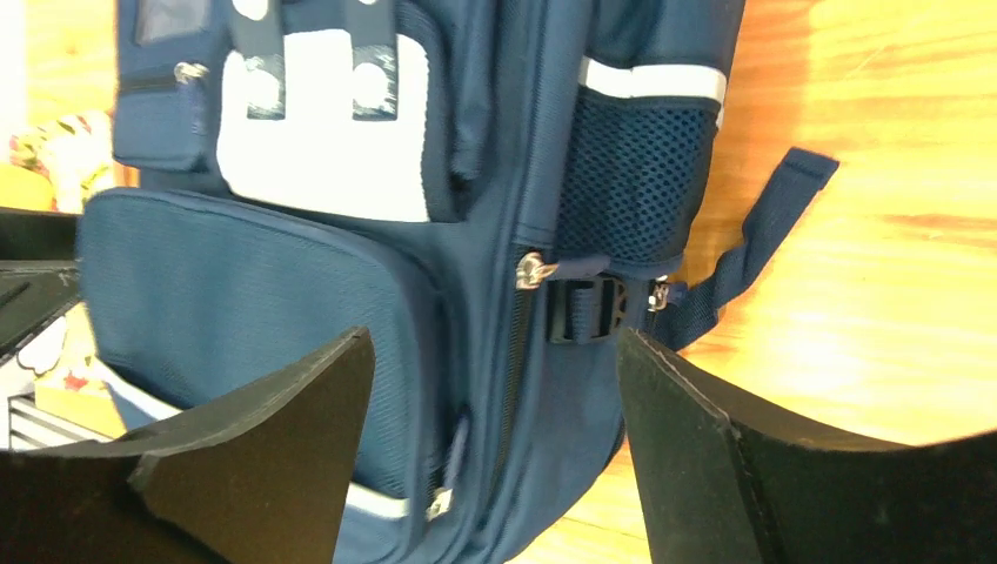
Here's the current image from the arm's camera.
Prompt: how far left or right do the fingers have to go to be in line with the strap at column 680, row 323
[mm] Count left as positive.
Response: -106

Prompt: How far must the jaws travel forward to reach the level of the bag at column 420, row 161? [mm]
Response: 56

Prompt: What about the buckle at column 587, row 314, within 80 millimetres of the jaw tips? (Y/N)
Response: Y.

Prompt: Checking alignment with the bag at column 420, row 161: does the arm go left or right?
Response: left

